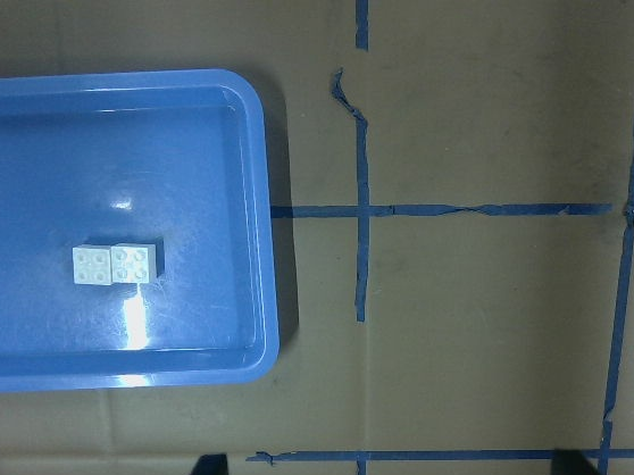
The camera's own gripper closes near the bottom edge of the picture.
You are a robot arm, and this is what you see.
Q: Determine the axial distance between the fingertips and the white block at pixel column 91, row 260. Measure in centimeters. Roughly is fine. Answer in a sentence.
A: The axial distance from the jaws to the white block at pixel column 91, row 260 is 30 centimeters.
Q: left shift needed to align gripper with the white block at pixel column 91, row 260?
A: yes
